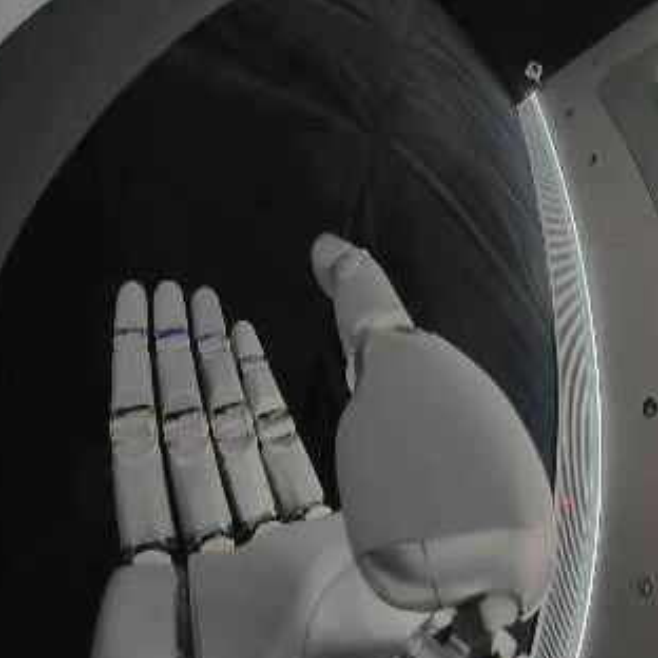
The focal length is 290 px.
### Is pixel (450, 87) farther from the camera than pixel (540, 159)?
no

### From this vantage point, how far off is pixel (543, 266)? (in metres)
1.41

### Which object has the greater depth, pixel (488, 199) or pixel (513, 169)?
pixel (513, 169)

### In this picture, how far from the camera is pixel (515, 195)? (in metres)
1.39

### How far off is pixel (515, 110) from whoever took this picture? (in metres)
1.89

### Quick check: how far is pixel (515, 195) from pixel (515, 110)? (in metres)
1.16

